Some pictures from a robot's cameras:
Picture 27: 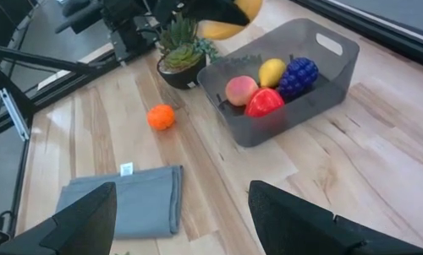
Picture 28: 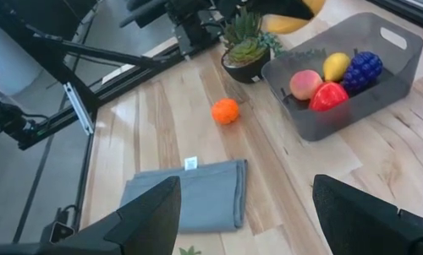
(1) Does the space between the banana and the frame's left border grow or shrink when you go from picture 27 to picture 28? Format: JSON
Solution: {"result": "grow"}
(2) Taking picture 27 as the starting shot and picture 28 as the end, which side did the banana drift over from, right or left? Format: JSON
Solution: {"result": "left"}
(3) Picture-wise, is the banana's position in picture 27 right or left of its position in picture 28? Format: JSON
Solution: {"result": "left"}
